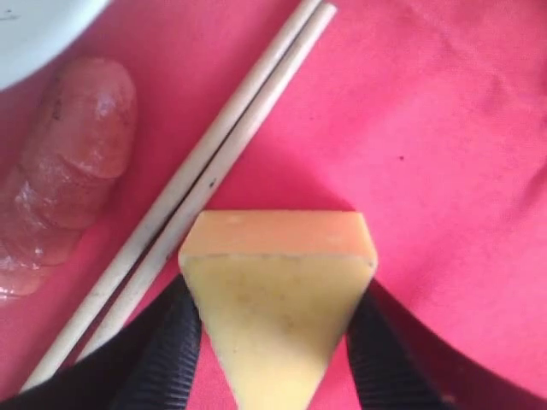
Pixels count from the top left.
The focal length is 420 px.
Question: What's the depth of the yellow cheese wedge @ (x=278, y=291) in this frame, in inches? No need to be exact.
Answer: Around 4 inches.

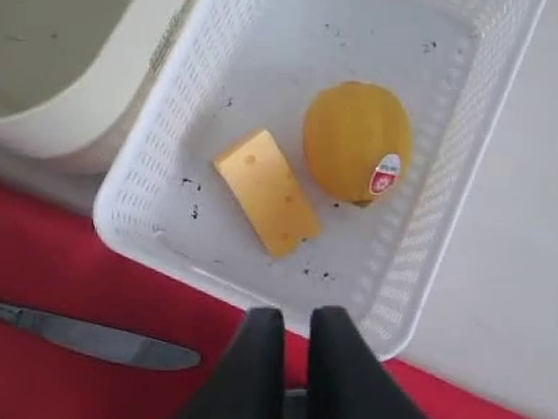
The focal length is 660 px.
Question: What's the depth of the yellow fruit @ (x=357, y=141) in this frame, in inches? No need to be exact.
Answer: Around 13 inches.

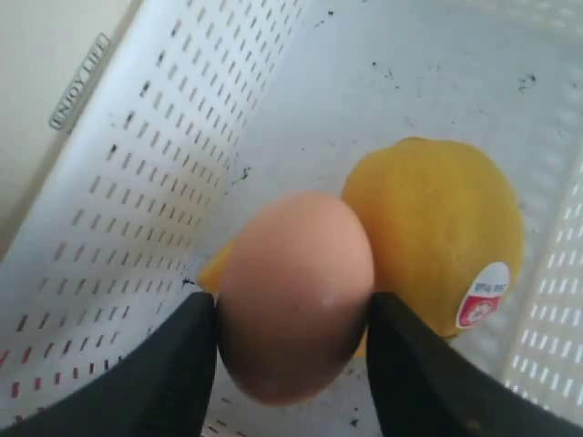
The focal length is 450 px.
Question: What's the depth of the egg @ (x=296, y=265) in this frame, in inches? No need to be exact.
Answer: Around 4 inches.

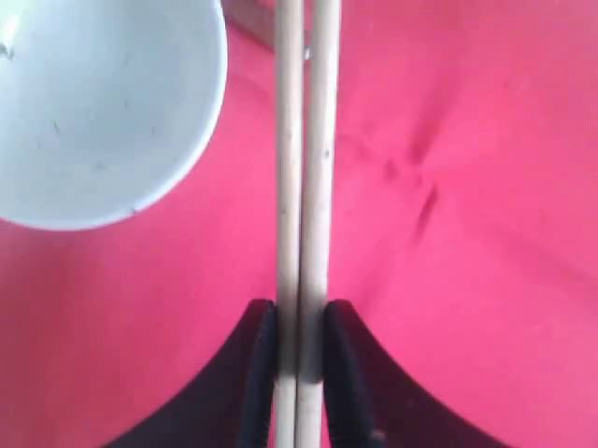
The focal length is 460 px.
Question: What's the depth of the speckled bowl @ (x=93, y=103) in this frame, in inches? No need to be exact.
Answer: Around 9 inches.

